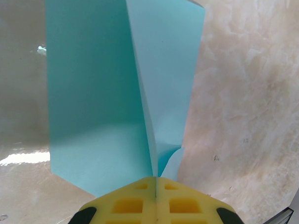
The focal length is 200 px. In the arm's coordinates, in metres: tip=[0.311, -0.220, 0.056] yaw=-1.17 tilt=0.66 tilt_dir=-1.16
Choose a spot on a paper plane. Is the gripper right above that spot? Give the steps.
Paper plane: pixel (98, 104)
Going straight down, the gripper lands at: (118, 148)
Gap right in the image ≈ -0.007 m
Gap up in the image ≈ 0.031 m
Image right, in the arm's axes = (cos(yaw), sin(yaw)) = (cos(-1.17), sin(-1.17)) = (0.390, -0.921)
Image up, in the arm's axes = (-sin(yaw), cos(yaw)) = (0.921, 0.390)
Move = gap right × image right + gap up × image up = -0.007 × (0.390, -0.921) + 0.031 × (0.921, 0.390) = (0.026, 0.019) m
Target = tip + move = (0.311, -0.220) + (0.026, 0.019) = (0.337, -0.201) m
Length of the move = √(0.026² + 0.019²) = 0.032 m
Lined up (within 0.02 m)? 0.032 ≥ 0.02, so no
